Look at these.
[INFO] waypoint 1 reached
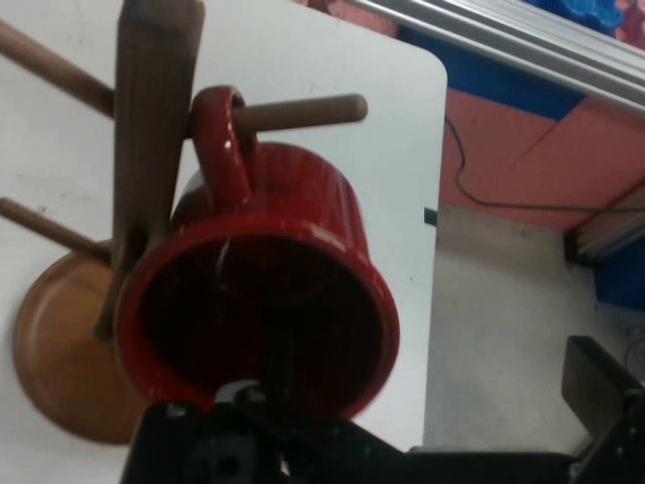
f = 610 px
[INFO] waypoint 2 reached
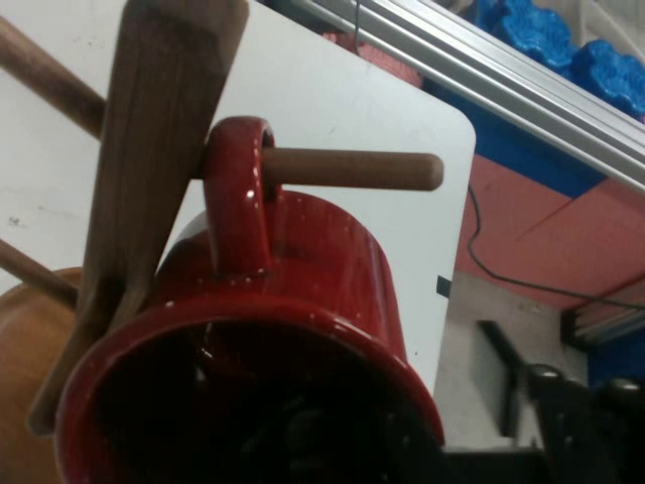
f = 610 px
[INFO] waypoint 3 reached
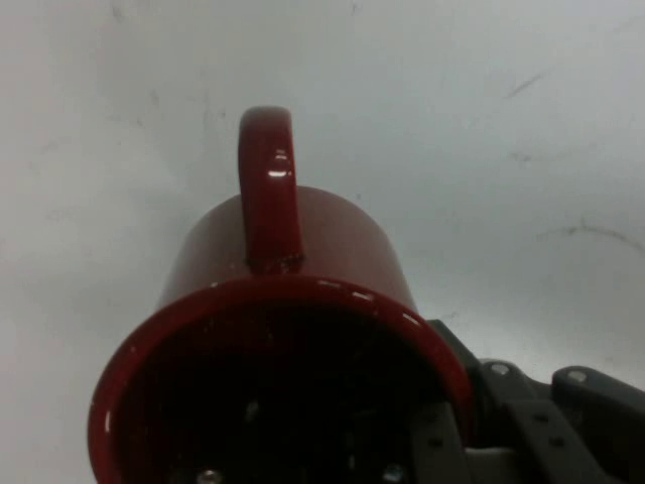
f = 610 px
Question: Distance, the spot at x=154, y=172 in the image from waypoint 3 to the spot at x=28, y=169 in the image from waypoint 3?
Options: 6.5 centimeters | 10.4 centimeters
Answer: 6.5 centimeters

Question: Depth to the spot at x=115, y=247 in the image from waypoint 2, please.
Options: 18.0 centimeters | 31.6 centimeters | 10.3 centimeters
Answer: 18.0 centimeters

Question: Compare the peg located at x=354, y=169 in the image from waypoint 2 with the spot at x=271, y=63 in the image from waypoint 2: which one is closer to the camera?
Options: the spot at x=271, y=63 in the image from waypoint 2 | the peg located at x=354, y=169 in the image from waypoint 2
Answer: the peg located at x=354, y=169 in the image from waypoint 2

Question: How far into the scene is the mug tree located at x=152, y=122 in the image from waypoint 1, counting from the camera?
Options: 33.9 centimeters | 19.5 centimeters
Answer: 19.5 centimeters

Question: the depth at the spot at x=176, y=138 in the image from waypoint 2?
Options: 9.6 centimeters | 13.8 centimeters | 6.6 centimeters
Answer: 13.8 centimeters

